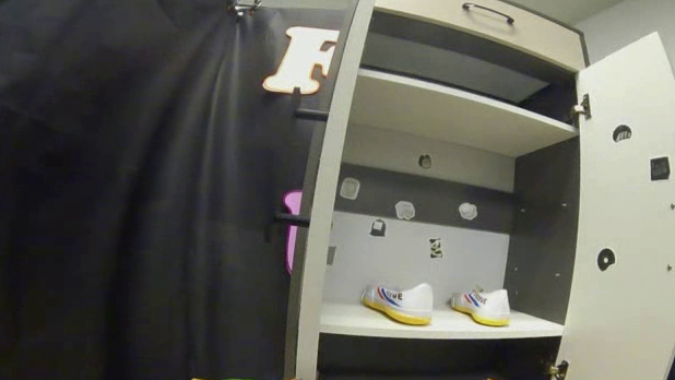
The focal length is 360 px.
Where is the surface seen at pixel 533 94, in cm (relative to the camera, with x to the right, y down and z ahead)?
(48.5, -29.7, 76.4)

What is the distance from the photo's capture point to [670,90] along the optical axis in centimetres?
33.2

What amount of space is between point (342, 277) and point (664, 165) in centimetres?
67.0

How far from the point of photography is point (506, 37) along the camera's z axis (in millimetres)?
585

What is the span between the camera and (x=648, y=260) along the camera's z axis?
0.336m

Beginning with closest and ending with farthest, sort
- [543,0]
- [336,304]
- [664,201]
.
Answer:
[664,201] → [336,304] → [543,0]

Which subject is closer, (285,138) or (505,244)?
(505,244)

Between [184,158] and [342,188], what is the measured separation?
0.499 meters

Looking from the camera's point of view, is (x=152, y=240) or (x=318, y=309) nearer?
(x=318, y=309)

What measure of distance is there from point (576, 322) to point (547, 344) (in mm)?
91

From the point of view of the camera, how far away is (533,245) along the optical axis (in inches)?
26.18

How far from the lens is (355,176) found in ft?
2.541

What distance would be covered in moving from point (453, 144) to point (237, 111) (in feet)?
2.163

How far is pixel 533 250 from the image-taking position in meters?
0.660

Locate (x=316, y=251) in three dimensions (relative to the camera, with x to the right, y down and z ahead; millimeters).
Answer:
(-15, 46, 228)

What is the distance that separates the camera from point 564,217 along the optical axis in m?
0.577

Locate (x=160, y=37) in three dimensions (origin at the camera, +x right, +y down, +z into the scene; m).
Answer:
(-0.455, -0.440, 0.711)

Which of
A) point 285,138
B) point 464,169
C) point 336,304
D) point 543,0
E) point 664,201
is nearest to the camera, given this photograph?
point 664,201

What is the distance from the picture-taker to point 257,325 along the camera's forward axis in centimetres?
94.9

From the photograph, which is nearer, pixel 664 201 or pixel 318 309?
pixel 318 309

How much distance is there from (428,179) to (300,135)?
43.7 cm

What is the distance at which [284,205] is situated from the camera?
39.58 inches

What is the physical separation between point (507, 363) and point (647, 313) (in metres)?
0.399
